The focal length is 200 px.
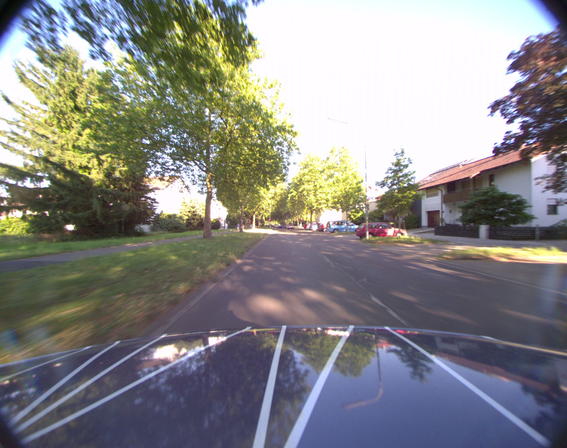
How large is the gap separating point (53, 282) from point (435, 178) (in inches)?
1458

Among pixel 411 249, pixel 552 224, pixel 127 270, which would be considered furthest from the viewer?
pixel 552 224

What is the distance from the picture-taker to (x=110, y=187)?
23313 millimetres

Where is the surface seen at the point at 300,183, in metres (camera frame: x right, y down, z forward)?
(3.03, -8.03, 37.67)

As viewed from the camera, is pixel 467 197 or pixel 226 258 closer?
pixel 226 258

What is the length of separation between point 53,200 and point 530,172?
4277 cm

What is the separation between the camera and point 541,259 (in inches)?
287

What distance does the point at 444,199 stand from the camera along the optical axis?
22.6 metres

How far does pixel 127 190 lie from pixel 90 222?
5047 millimetres

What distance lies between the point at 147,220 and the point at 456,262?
30529 millimetres

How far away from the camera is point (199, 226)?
50781mm

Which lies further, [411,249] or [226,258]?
[411,249]

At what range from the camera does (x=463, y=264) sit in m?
7.10

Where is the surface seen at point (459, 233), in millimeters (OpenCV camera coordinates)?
(16922, 709, 19274)

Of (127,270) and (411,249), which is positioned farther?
(411,249)

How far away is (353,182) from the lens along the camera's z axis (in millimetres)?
25197

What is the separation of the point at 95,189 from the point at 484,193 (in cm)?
3570

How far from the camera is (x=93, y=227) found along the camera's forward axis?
2247 cm

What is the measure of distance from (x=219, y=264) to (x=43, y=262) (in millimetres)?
7283

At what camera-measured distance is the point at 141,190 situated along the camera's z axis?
2861 cm

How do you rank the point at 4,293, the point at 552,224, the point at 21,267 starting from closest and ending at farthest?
the point at 4,293, the point at 21,267, the point at 552,224

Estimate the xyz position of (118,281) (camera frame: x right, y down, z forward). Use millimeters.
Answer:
(-4363, 1446, 5213)

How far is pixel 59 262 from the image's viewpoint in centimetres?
807
